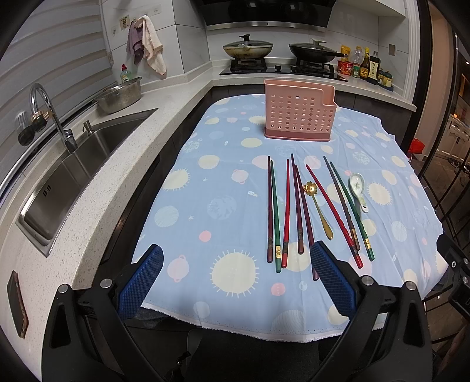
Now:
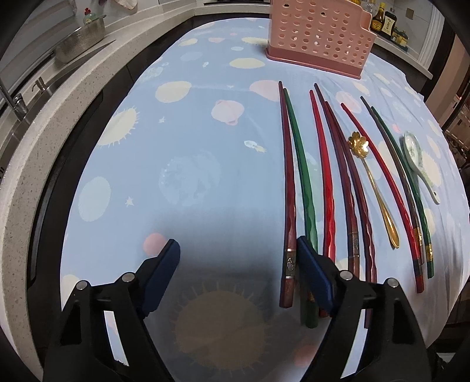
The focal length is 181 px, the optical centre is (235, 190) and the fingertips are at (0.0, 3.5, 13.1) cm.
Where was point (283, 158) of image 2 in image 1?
[267, 199]
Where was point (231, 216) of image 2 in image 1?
[241, 224]
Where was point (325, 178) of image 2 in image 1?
[286, 207]
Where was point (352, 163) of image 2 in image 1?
[304, 198]
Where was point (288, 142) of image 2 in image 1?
[269, 191]
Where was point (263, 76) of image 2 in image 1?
[260, 153]
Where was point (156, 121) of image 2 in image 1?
[201, 179]
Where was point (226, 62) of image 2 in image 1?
[239, 141]
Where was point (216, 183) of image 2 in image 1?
[234, 210]
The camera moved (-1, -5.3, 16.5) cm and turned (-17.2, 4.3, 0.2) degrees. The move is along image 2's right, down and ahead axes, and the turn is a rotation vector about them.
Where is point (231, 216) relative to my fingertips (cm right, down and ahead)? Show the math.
Same point in image 1: (241, 224)
Lens distortion: small
With the camera's turn undone = (241, 224) rotated by (17.2, -4.3, -0.2) degrees = (227, 169)
Parallax in y = 169 - 216 = -47 px
Pixels from centre = 169 - 190 = -21 px
Depth = (focal length * move down - pixels from centre * move ahead) / parallax = (181 * (-5.3) - (-21) * 16.5) / (-47) = (-959.3 - (-346.5)) / (-47) = -612.8 / (-47) = 13.0 cm
Right of the camera = (x - centre x) * depth / focal length = (231 - 235) * 13.0 / 181 = -0.3 cm
Down from the camera = (y - centre y) * depth / focal length = (216 - 190) * 13.0 / 181 = 1.9 cm
Offset = (right, down, depth) - fingertips = (-0.3, 1.9, 13.0) - (0.0, 3.5, 13.1) = (-0.3, -1.6, -0.1) cm
Between the fingers? maybe
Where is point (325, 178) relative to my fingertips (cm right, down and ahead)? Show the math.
Same point in image 1: (286, 207)
Lens distortion: too large to triangulate
Depth by eye: about 13.7 cm
Right of the camera: about 7.5 cm
Down from the camera: about -1.0 cm
Offset = (right, down, depth) - fingertips = (7.5, -1.0, 13.7) - (0.0, 3.5, 13.1) = (7.5, -4.5, 0.6) cm
Between the fingers? no
